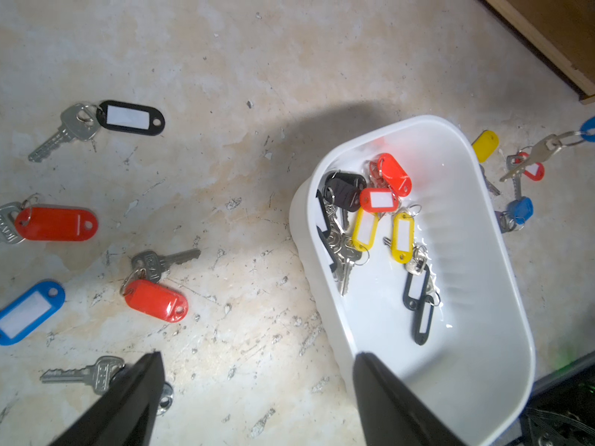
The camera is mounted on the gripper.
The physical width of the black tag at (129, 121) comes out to 22mm.
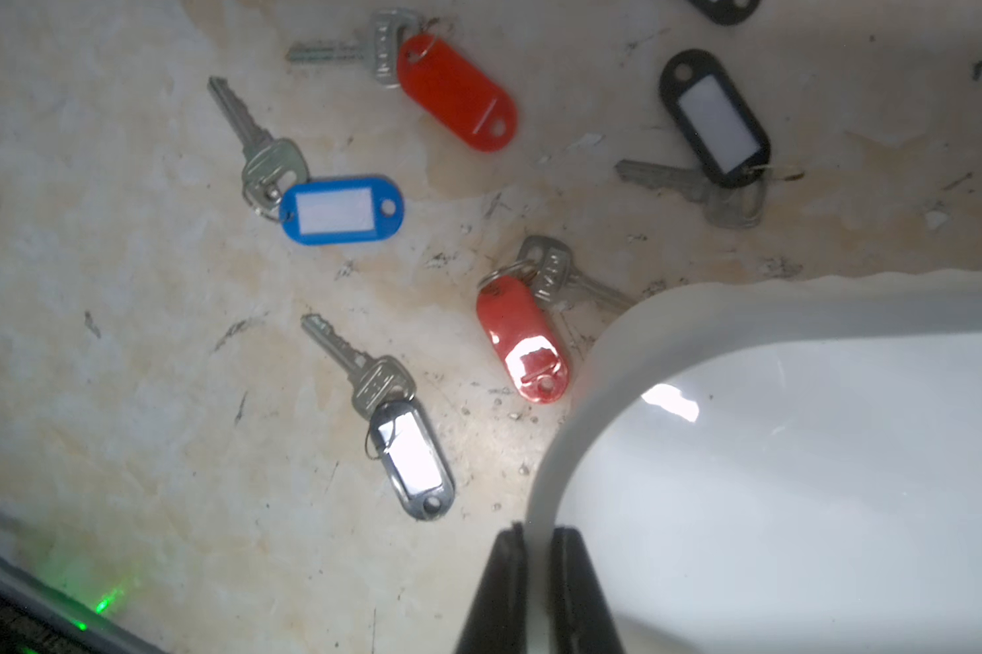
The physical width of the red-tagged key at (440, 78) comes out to 22mm.
